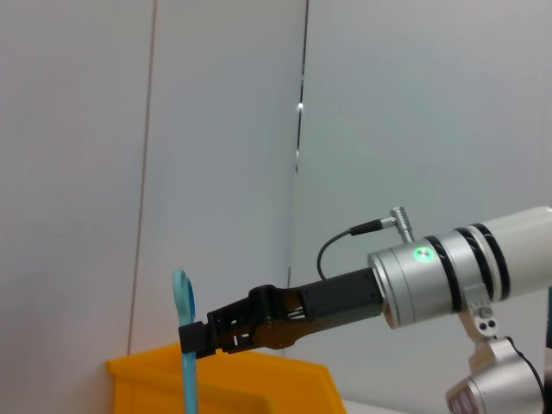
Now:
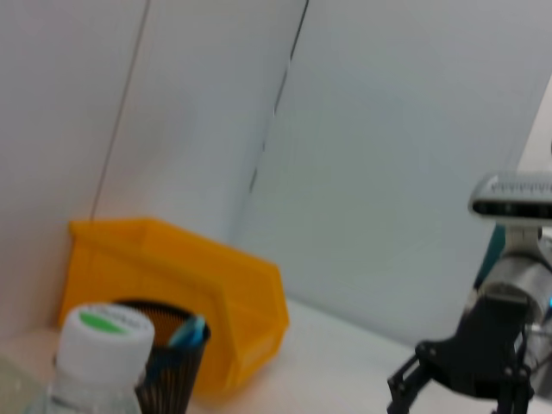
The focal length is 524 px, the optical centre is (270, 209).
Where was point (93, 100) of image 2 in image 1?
[110, 236]
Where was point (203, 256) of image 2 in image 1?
[248, 369]
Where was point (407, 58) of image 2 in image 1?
[408, 130]
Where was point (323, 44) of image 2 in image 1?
[325, 136]
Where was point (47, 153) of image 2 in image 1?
[72, 296]
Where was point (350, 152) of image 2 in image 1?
[377, 230]
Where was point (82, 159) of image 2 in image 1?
[108, 296]
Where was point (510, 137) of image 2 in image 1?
[534, 181]
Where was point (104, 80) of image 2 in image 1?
[118, 215]
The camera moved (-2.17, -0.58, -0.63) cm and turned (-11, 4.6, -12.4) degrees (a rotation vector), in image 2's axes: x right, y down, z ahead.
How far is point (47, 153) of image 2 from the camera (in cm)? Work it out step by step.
Same point in image 1: (72, 296)
Lens distortion: small
With the camera's turn undone = (72, 296) rotated by (11, -4.6, 12.4) degrees = (20, 146)
Shift in x = 20 - 47 = -27 px
Pixels from centre = 20 - 270 = -250 px
Depth = (focal length * move right - pixels from centre * move ahead) / shift = (524 * (-2.17) - (-250) * (-0.63)) / (-27) = (-1137.08 - 157.5) / (-27) = -1294.58 / (-27) = 47.9 cm
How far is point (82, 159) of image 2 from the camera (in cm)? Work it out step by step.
Same point in image 1: (108, 296)
Lens distortion: small
With the camera's turn undone = (108, 296) rotated by (11, -4.6, 12.4) degrees = (58, 154)
Shift in x = 58 - 82 = -24 px
Pixels from centre = 58 - 270 = -212 px
Depth = (focal length * move right - pixels from centre * move ahead) / shift = (524 * (-2.17) - (-212) * (-0.63)) / (-24) = (-1137.08 - 133.56) / (-24) = -1270.64 / (-24) = 52.9 cm
